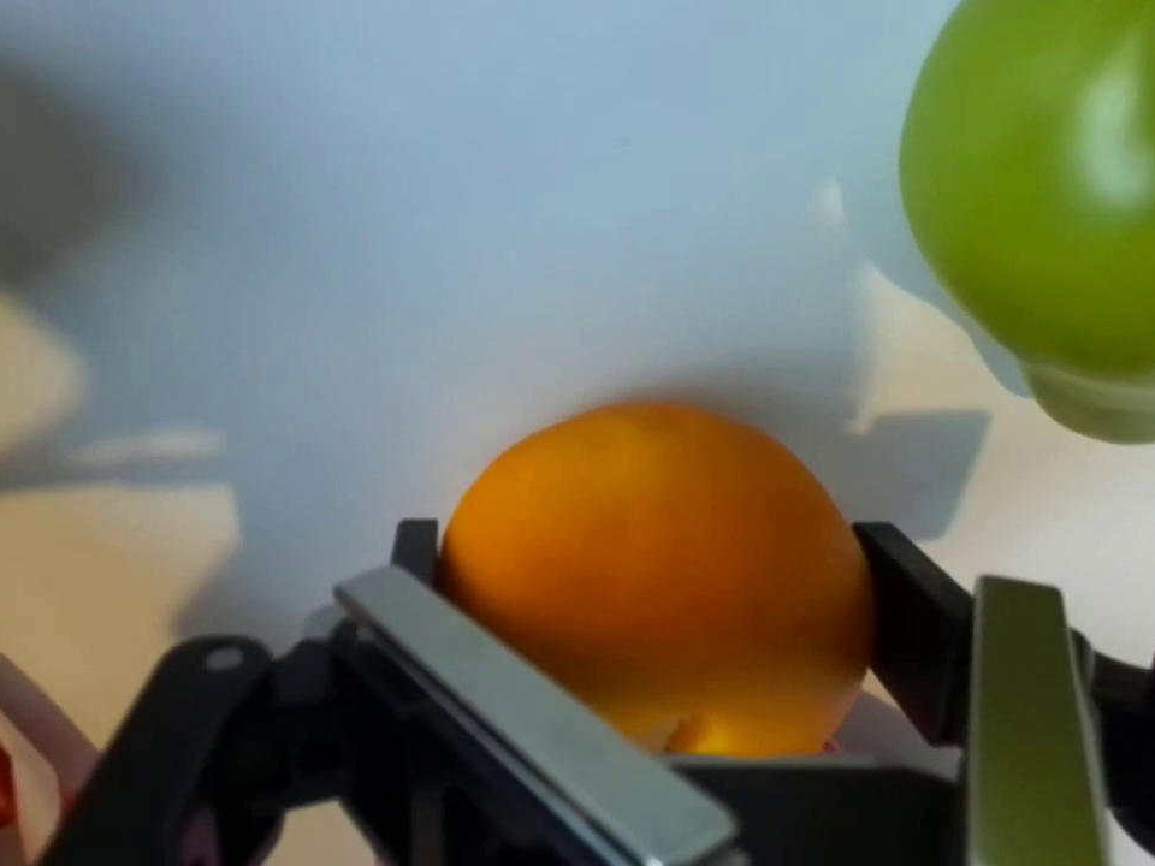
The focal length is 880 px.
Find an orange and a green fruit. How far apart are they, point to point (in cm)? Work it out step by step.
Orange: at (651, 557), depth: about 12.9 cm
Green fruit: at (1073, 142), depth: about 10.5 cm
Gap in the image plane: about 7.0 cm
Depth gap = 12.9 - 10.5 = 2.4 cm
Total distance = sqrt(gap in the image plane^2 + depth gap^2) = sqrt(7.0^2 + 2.4^2) = 7.4 cm
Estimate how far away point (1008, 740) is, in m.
0.090
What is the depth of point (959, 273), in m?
0.124
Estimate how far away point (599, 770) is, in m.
0.084
